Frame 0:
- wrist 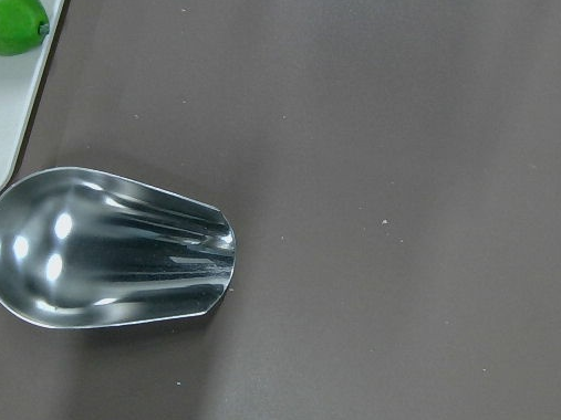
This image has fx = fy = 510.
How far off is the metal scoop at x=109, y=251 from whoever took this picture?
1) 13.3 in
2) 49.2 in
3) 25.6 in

1) 13.3 in

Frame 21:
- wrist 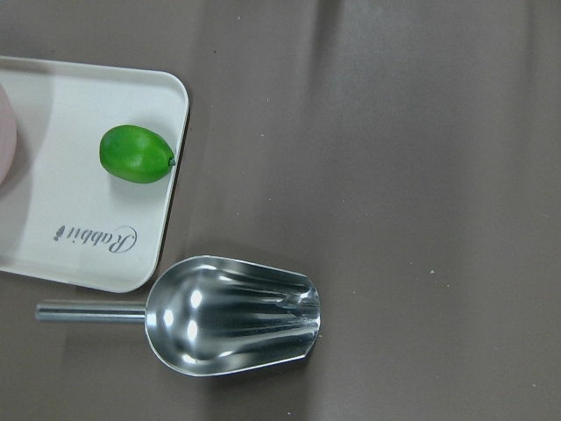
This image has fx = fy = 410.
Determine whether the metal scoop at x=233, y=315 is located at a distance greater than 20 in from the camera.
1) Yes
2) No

2) No

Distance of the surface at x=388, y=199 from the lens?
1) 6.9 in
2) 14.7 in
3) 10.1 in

2) 14.7 in

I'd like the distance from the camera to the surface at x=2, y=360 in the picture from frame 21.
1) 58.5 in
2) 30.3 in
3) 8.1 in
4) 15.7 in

4) 15.7 in

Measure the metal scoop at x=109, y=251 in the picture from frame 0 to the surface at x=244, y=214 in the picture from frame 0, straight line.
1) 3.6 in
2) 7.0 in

1) 3.6 in

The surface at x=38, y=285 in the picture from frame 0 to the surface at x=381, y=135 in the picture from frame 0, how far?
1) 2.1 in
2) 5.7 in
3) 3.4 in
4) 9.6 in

4) 9.6 in

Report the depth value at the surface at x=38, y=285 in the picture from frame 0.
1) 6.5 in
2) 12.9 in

2) 12.9 in

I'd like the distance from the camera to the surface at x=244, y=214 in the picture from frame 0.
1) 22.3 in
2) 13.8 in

2) 13.8 in

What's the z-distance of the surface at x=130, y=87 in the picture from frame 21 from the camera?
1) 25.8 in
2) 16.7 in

2) 16.7 in

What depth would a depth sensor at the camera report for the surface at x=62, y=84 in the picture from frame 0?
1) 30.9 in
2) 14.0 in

2) 14.0 in

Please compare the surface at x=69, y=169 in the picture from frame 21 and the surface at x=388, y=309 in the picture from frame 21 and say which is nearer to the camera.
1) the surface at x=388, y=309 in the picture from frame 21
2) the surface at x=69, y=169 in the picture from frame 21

1) the surface at x=388, y=309 in the picture from frame 21

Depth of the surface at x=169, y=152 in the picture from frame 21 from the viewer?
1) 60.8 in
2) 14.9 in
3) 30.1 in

2) 14.9 in

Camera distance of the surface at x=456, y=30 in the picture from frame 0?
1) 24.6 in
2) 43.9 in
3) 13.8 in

3) 13.8 in

